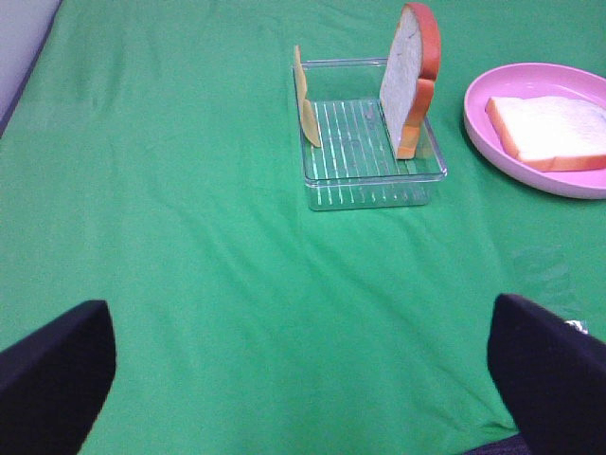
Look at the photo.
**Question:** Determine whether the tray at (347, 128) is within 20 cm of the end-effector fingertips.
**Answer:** No

